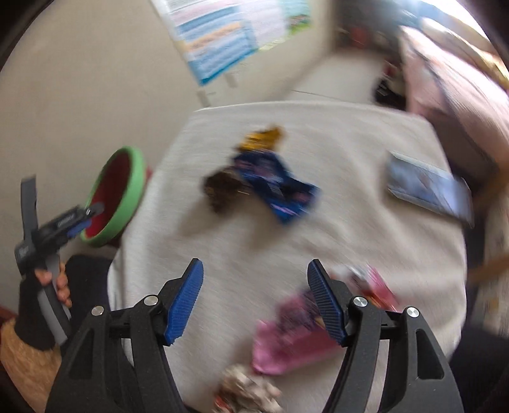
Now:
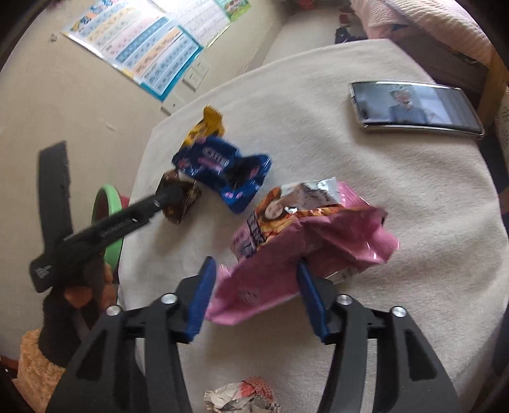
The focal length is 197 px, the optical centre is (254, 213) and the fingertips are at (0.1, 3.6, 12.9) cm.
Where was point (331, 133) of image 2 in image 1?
[363, 186]
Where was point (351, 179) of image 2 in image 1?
[370, 226]
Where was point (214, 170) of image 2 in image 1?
[268, 181]
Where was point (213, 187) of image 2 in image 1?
[262, 195]
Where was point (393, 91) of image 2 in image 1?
[421, 174]
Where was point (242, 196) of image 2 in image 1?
[288, 212]
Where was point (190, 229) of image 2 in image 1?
[226, 222]
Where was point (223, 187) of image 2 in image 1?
[272, 198]
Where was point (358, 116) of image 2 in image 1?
[387, 181]
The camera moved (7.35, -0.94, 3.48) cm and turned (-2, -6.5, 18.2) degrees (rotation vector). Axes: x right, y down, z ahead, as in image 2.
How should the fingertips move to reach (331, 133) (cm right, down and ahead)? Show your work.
In image 1: (363, 186)
Lens distortion: too large to triangulate
Depth: about 17.4 cm
Right of the camera: about 7.6 cm
Down from the camera: about -8.0 cm
Offset = (right, down, depth) - fingertips = (7.6, -8.0, 17.4) - (0.1, 3.6, 12.9) = (7.5, -11.6, 4.5) cm
Between the fingers? no
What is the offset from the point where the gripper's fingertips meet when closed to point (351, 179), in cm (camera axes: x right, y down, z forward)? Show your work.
In image 1: (370, 226)
Lens distortion: too large to triangulate
Depth: about 15.3 cm
Right of the camera: about 8.3 cm
Down from the camera: about -3.0 cm
Offset = (right, down, depth) - fingertips = (8.3, -3.0, 15.3) - (0.1, 3.6, 12.9) = (8.2, -6.6, 2.4) cm
Between the fingers? no
